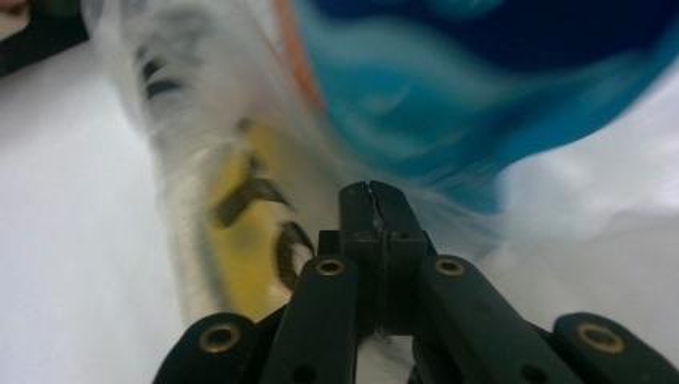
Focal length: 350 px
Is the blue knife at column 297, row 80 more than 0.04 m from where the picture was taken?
I don't see a blue knife.
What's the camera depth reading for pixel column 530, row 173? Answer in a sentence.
Seen from the camera, pixel column 530, row 173 lies at a depth of 0.139 m.
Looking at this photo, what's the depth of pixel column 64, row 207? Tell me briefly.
The scene depth at pixel column 64, row 207 is 0.171 m.
